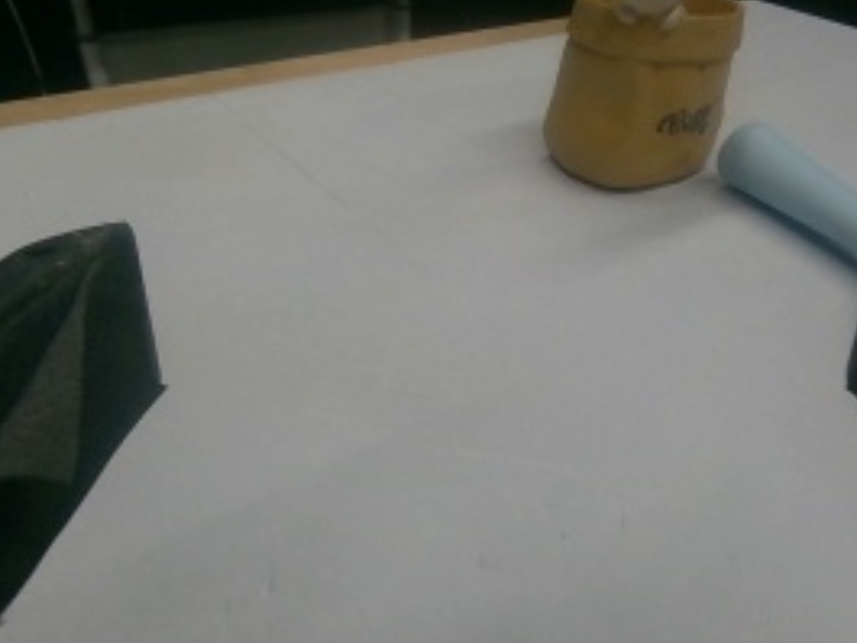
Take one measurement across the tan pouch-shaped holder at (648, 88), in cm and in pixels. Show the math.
Physical span ≈ 10.5 cm
Opposite edges: (566, 44), (727, 82)
Span in the image = √((727 - 566)² + (82 - 44)²) = 165 px
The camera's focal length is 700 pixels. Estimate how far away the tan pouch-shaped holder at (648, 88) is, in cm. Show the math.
Depth = focal length · physical span / span in the image = 700 · 10.5 / 165 = 44.5 cm
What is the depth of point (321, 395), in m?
0.30
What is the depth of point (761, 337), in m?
0.34
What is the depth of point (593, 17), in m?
0.43
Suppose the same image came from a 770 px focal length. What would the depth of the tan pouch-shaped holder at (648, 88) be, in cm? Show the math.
Depth = focal length · physical span / span in the image = 770 · 10.5 / 165 = 49.0 cm
